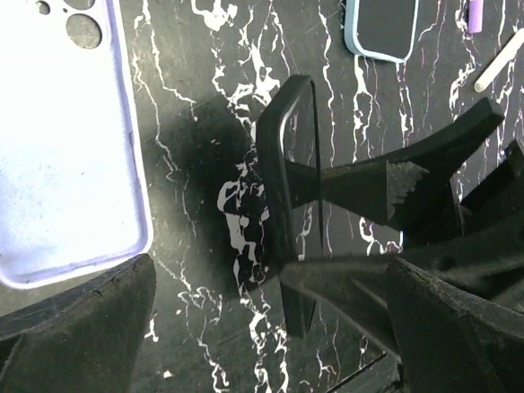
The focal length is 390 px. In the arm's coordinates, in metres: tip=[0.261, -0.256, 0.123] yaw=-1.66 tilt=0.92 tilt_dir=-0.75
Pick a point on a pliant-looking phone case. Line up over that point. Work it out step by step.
Pliant-looking phone case: at (37, 93)
Where the gripper would land: (158, 220)
Gap right in the picture ≈ -0.057 m
Gap up in the picture ≈ 0.068 m
Picture right, in the arm's axes = (cos(yaw), sin(yaw)) = (cos(-1.66), sin(-1.66)) = (-0.089, -0.996)
Picture up, in the arm's axes = (-sin(yaw), cos(yaw)) = (0.996, -0.089)
Move = gap right × picture right + gap up × picture up = -0.057 × (-0.089, -0.996) + 0.068 × (0.996, -0.089) = (0.073, 0.051) m
Goal = tip + move = (0.261, -0.256) + (0.073, 0.051) = (0.334, -0.205) m
Distance to move = √(0.073² + 0.051²) = 0.089 m
Lined up before moving (within 0.02 m)? 0.089 ≥ 0.02, so no
